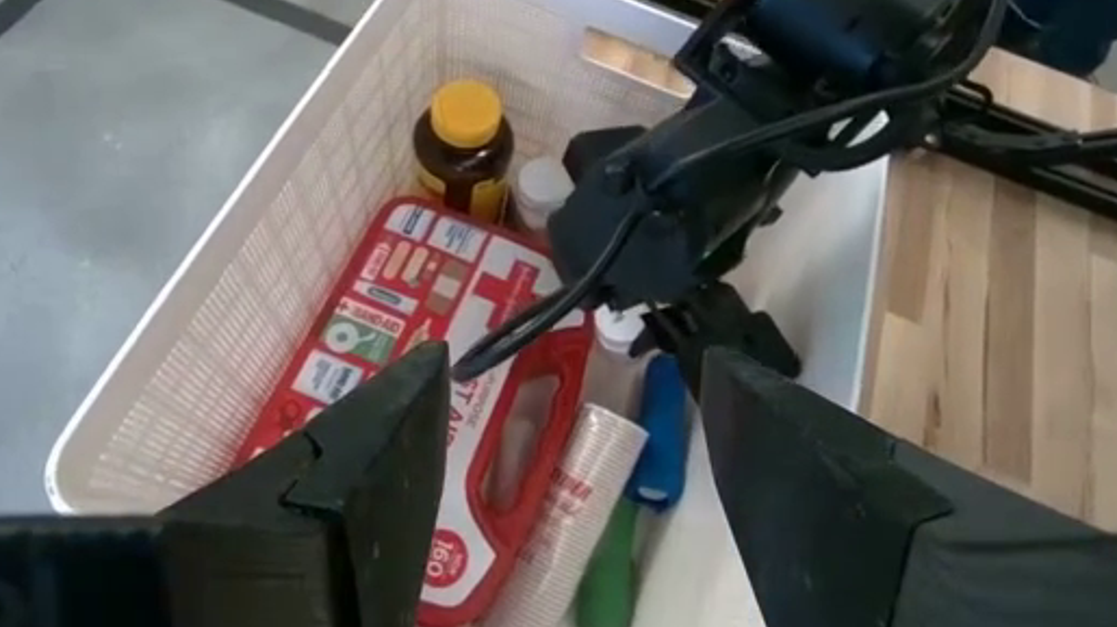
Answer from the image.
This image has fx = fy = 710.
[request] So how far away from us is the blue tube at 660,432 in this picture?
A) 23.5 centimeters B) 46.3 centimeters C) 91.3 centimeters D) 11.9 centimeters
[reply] B
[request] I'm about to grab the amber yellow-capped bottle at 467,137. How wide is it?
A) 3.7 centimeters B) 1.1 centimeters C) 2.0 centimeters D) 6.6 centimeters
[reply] D
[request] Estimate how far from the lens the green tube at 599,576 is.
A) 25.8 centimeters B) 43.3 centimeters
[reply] B
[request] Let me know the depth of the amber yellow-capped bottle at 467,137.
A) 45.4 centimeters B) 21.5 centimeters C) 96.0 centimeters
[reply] A
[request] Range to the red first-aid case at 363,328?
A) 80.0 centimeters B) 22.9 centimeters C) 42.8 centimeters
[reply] C
